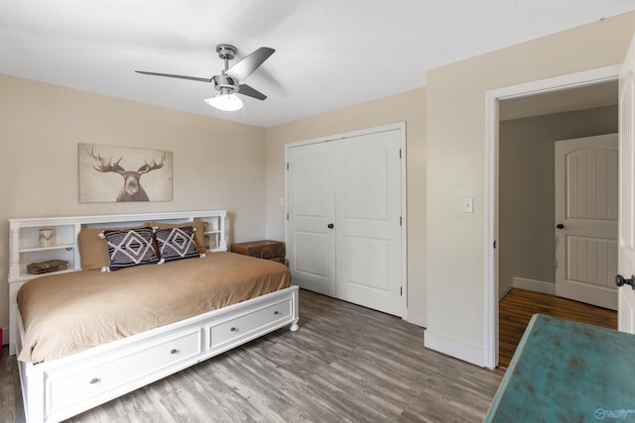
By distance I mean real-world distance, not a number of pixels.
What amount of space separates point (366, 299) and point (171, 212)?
103 inches

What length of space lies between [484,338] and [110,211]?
3823 mm

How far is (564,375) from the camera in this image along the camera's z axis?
61 cm

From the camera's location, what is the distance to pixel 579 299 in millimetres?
3699

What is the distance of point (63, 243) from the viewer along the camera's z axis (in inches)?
114

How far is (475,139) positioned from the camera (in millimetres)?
2336

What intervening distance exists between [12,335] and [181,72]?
8.70ft

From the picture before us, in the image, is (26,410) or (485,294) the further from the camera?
(485,294)

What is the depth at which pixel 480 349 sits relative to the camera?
7.65 feet

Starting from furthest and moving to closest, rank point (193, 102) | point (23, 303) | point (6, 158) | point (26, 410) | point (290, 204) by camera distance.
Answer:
point (290, 204) → point (193, 102) → point (6, 158) → point (23, 303) → point (26, 410)

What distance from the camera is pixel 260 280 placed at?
106 inches

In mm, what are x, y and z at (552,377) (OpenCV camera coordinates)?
(476, 338, 599)

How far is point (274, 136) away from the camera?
4.59 meters

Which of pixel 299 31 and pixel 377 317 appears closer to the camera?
pixel 299 31

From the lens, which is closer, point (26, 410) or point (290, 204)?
point (26, 410)

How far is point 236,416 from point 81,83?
10.6ft

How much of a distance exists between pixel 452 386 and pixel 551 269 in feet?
10.0

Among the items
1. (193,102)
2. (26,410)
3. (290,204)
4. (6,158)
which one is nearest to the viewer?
(26,410)

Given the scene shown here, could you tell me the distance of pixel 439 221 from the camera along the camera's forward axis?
257 cm

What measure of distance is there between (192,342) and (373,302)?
2040 mm

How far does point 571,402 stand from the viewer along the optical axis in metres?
0.53

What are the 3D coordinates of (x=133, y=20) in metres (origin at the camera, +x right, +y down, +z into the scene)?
(-1.15, -1.20, 1.85)

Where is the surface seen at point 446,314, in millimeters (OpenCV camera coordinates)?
(1110, 885, 2533)
